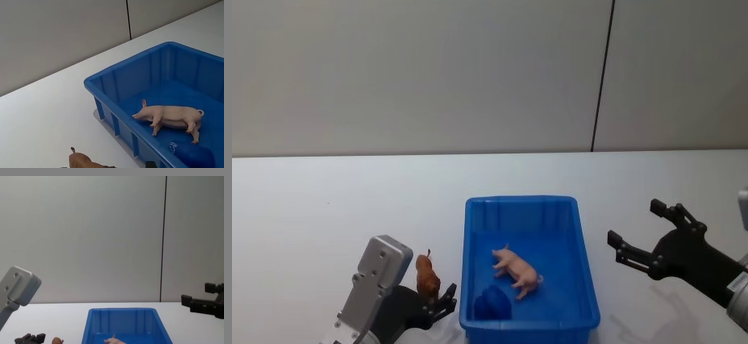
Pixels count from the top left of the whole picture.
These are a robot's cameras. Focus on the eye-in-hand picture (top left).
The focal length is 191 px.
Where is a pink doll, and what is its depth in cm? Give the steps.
Location: (169, 116)
Opposite edges: (134, 114), (200, 127)
Span in the image = √((200 - 134)² + (127 - 114)²) = 67 px
Actual span ≈ 8.9 cm
Depth = focal length × actual span / span in the image = 191 × 8.9 / 67 = 25.4 cm
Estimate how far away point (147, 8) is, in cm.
54.4
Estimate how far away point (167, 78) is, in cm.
36.2
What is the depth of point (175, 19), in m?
0.609
